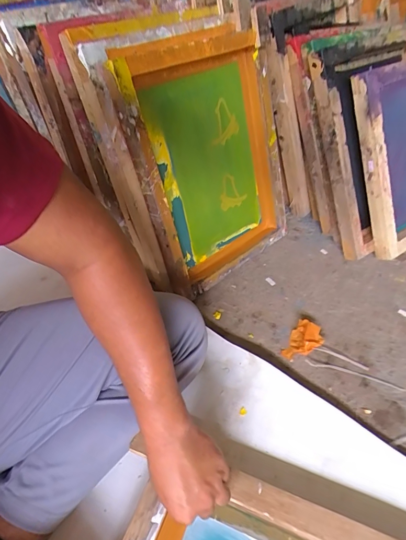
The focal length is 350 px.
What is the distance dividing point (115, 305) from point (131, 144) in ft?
1.03

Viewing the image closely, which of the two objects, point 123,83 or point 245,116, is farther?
point 245,116

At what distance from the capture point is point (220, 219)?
0.79 metres

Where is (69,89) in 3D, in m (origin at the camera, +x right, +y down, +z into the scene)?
(-0.222, -0.300, 0.584)

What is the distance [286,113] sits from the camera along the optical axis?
809 mm

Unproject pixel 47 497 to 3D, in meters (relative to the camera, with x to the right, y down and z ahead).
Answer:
(-0.193, 0.283, 0.437)

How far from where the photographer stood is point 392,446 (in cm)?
55.1

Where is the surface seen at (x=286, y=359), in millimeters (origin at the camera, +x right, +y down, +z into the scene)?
(160, 170, 672)

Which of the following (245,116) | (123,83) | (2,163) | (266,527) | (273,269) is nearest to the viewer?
(2,163)

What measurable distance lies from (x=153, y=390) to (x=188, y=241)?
0.39 metres

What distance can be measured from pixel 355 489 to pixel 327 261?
491 mm

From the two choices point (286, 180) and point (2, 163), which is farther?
point (286, 180)

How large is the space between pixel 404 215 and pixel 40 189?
1.04m

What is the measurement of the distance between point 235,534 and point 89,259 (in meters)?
0.41

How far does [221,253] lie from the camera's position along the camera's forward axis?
2.611ft

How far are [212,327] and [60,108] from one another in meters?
0.49

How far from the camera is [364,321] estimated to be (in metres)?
0.73

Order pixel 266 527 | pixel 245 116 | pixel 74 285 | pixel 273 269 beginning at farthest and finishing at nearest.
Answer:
1. pixel 273 269
2. pixel 245 116
3. pixel 266 527
4. pixel 74 285

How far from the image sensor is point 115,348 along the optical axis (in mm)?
403

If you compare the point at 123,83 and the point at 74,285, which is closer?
the point at 74,285

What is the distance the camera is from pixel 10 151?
0.914ft

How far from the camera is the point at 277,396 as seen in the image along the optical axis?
0.60 metres

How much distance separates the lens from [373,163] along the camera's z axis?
0.76 m
